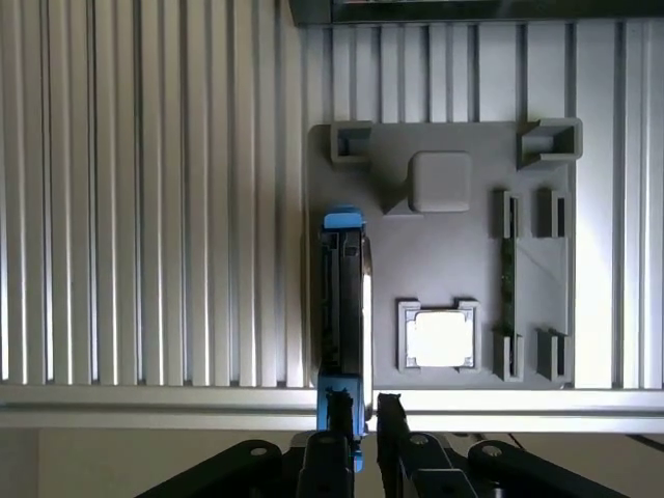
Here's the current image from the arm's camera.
Query: Does the camera see the spot at (47, 447) from a shorter distance than the spot at (514, 171)? Write 1 for yes and 0 for no.
Result: 0
Query: Give me the range from the camera to the spot at (496, 126). I need it in millimetres.
Result: The spot at (496, 126) sits about 325 mm away.
Query: Using depth, how far is the spot at (498, 358) from the spot at (90, 306), in millimetres?
Result: Somewhere around 338 mm.
Query: How far is it from the spot at (454, 62) over to the spot at (496, 126), in millimetres?
Result: Looks like 62 mm.
Query: how about the spot at (454, 62), is it farther than 800 mm from the camera
Write 1 for yes and 0 for no.
Result: 0
Query: Guess how far the spot at (271, 302) is from the lens. I need it in millimetres.
Result: The depth is 341 mm.
Query: what's the real distance the spot at (271, 302) to the spot at (514, 171)
I need it in millimetres.
Result: Best guess: 223 mm.
Query: how about the spot at (90, 306), is it farther than 200 mm from the camera
Write 1 for yes and 0 for no.
Result: 1
